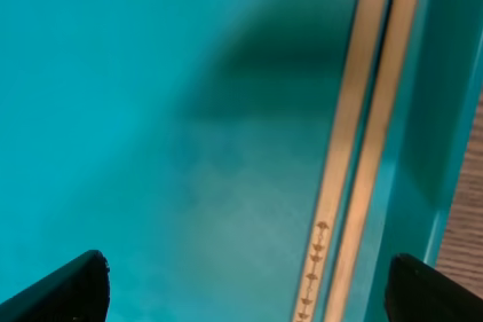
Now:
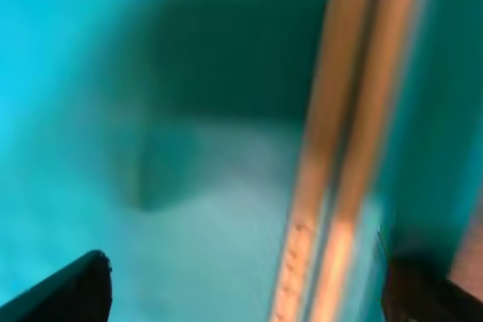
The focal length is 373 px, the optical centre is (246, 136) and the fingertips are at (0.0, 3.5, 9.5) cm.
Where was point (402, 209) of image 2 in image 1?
[401, 209]
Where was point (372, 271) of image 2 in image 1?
[378, 262]
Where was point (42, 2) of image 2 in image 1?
[140, 49]
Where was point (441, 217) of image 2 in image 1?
[427, 216]
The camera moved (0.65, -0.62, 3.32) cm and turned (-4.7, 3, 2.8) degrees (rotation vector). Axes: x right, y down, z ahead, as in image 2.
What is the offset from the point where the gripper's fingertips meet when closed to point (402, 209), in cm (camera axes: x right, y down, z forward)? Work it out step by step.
Match in image 1: (401, 209)
Lens distortion: small
Without the rotation = (401, 209) rotated by (4.7, -3, -2.8) degrees = (379, 170)
Disparity in y = 170 − 209 = -39 px
Pixels from centre = 170 − 136 = 34 px
Depth = (focal length × move down − pixels from centre × move ahead) / disparity = (373 × (-0.62) − 34 × 3.32) / (-39) = (-231.26 − 112.88) / (-39) = -344.14 / (-39) = 8.8 cm
Right of the camera = (x − centre x) × depth / focal length = (402 − 246) × 8.8 / 373 = 3.7 cm
Down from the camera = (y − centre y) × depth / focal length = (209 − 136) × 8.8 / 373 = 1.7 cm
Offset = (right, down, depth) − fingertips = (3.7, 1.7, 8.8) − (0.0, 3.5, 9.5) = (3.7, -1.8, -0.7) cm
Is that point where the fingertips would close? no
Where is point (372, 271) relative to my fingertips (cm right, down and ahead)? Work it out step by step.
Match in image 1: (378, 262)
Lens distortion: small
Without the rotation = (378, 262) rotated by (4.7, -3, -2.8) degrees = (359, 221)
Disparity in y = 221 − 271 = -50 px
Pixels from centre = 221 − 136 = 85 px
Depth = (focal length × move down − pixels from centre × move ahead) / disparity = (373 × (-0.62) − 85 × 3.32) / (-50) = (-231.26 − 282.2) / (-50) = -513.46 / (-50) = 10.3 cm
Right of the camera = (x − centre x) × depth / focal length = (372 − 246) × 10.3 / 373 = 3.5 cm
Down from the camera = (y − centre y) × depth / focal length = (271 − 136) × 10.3 / 373 = 3.7 cm
Offset = (right, down, depth) − fingertips = (3.5, 3.7, 10.3) − (0.0, 3.5, 9.5) = (3.5, 0.2, 0.8) cm
Is that point where the fingertips would close? maybe
